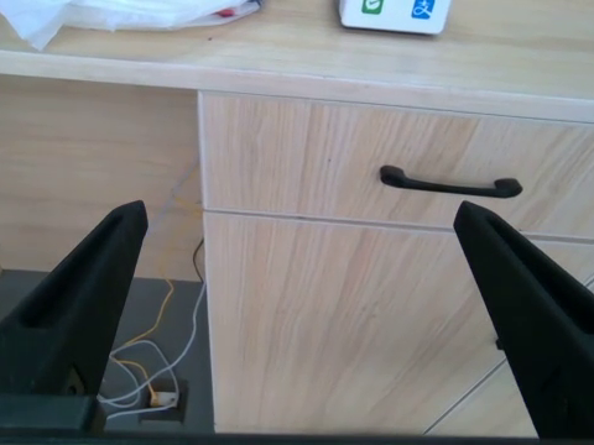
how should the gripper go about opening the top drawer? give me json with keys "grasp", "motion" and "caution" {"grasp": "close the fingers around the middle of the bar handle", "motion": "pull slowly straight out from the cabinet front", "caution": "stop if it feels stuck, and don't twist the handle"}
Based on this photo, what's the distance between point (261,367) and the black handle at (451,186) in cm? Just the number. 43.8
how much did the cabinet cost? the photo can't tell me what it cost.
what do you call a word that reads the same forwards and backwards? it's called a palindrome, like "level".
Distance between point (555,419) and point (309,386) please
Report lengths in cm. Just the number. 66.2
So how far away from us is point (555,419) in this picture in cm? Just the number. 8.8
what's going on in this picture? a gripper is facing a light wood cabinet with dark handles, with a plastic bag and a white device on the countertop and some loose cables on the floor to the left.
